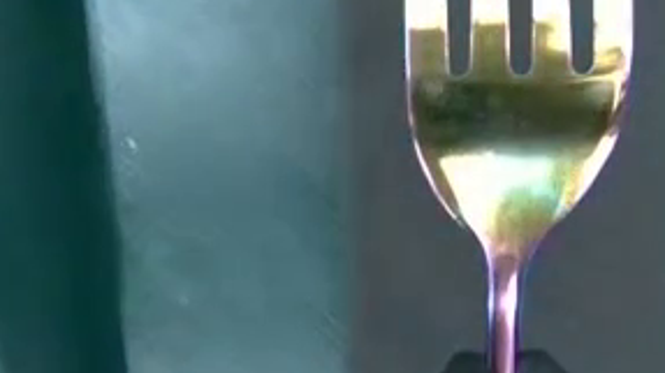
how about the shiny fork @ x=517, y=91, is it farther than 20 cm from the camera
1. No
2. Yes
1.
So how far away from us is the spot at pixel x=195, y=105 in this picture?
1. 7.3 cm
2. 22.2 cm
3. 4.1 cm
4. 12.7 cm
4.
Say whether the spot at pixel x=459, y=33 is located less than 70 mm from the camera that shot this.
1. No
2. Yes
1.
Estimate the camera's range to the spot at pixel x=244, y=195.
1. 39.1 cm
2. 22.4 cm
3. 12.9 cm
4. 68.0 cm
3.
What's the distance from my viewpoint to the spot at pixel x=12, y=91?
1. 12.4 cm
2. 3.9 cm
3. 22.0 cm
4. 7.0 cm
1.
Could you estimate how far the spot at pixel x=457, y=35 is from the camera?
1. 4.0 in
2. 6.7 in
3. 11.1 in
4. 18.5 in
1.
